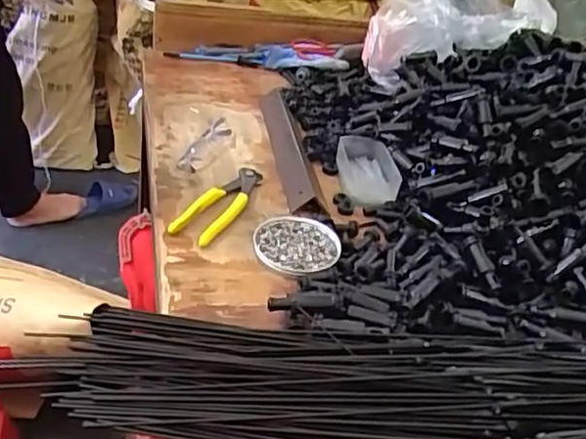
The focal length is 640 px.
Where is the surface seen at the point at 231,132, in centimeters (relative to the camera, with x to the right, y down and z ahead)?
(-8.5, -12.0, 87.6)

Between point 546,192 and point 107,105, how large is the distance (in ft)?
5.696

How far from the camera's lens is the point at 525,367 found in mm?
513

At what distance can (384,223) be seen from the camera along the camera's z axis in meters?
0.725

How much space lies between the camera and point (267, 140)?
869 mm

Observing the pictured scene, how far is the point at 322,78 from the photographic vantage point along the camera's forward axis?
1038 millimetres

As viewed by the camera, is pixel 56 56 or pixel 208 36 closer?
pixel 208 36

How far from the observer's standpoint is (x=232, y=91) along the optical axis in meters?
1.006

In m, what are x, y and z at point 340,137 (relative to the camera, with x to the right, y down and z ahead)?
(0.064, -0.110, 0.859)

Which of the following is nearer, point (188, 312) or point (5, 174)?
point (188, 312)

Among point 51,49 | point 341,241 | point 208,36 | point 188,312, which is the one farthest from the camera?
point 51,49

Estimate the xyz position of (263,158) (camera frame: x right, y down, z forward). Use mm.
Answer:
(-39, -79, 834)

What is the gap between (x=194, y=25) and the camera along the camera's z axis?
1080mm

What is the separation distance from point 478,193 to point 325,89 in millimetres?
339

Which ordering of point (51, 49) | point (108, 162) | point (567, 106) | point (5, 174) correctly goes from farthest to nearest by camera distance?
point (108, 162) > point (51, 49) > point (5, 174) > point (567, 106)

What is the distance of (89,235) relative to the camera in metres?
1.766

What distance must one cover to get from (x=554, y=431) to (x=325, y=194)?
0.398 m

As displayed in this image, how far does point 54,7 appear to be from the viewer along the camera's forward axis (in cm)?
178.1

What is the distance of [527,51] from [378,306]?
0.486 metres

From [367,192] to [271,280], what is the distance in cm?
19.8

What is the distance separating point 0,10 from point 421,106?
1.087 m

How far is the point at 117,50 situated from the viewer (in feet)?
6.263

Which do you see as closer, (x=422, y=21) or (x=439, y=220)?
(x=439, y=220)
